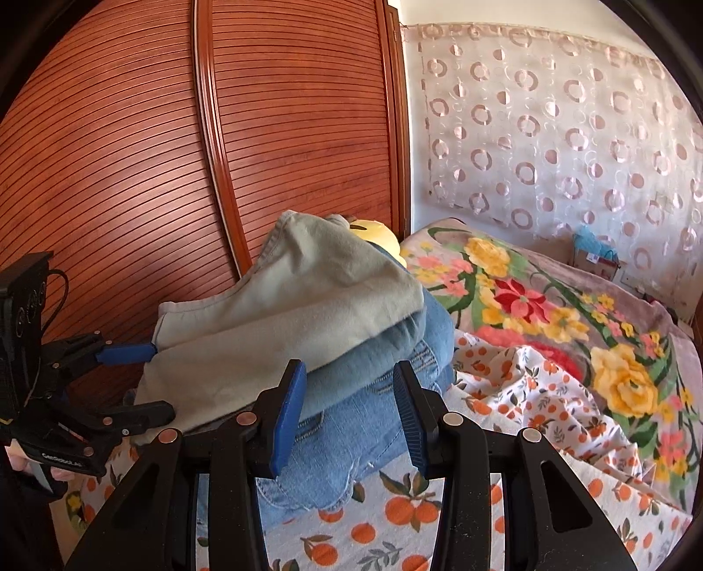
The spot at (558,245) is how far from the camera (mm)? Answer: 1351 mm.
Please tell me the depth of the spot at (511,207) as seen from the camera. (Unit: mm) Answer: 1509 mm.
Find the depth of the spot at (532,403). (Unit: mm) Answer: 439 mm.
